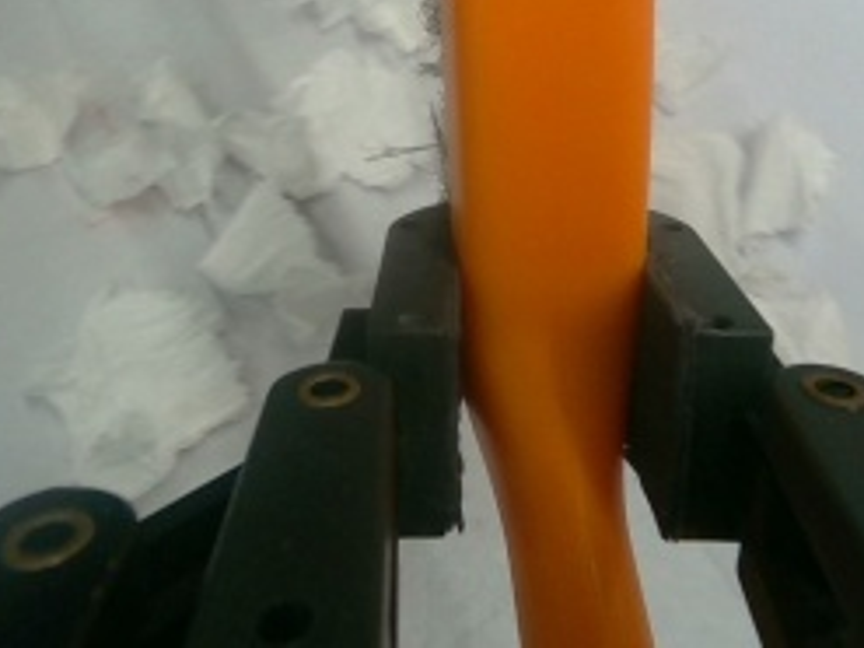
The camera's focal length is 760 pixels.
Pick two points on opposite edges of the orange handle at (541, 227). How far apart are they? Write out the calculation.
True size ≈ 2.2 cm
Edges: (456, 227), (645, 227)
Apparent size = 645 - 456 = 189 px
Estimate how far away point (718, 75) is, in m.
0.274
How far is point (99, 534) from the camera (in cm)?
5.7
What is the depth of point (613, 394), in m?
0.091
